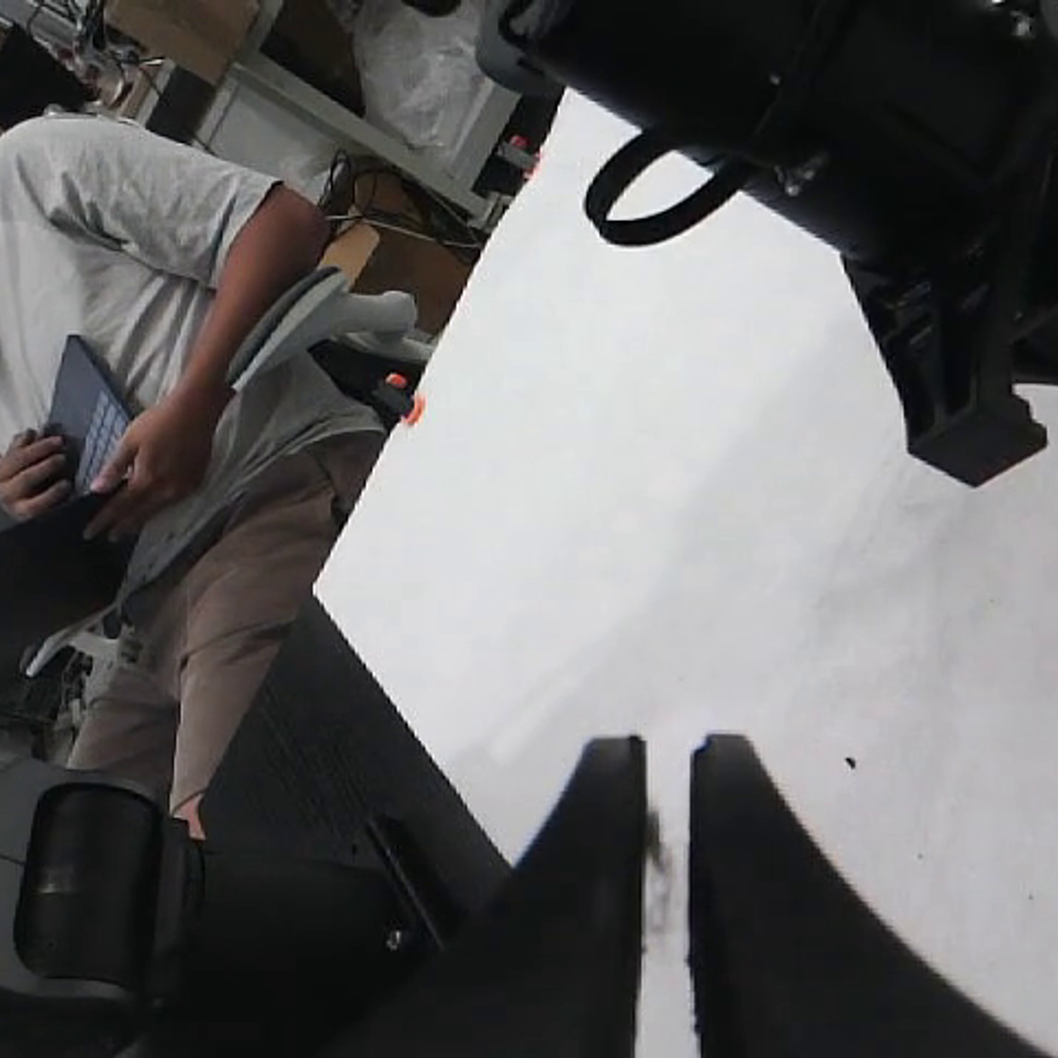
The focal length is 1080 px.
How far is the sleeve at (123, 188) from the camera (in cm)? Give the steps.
True span ≈ 12.1 cm
Edge pixels: (103, 241), (146, 130)
Span in the image = √((146 − 103)² + (241 − 130)²) = 119 px
Depth = focal length × true span / span in the image = 1080 × 12.1 / 119 = 109.8 cm
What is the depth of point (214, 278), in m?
1.13
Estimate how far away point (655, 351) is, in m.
0.49
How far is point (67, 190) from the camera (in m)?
1.08
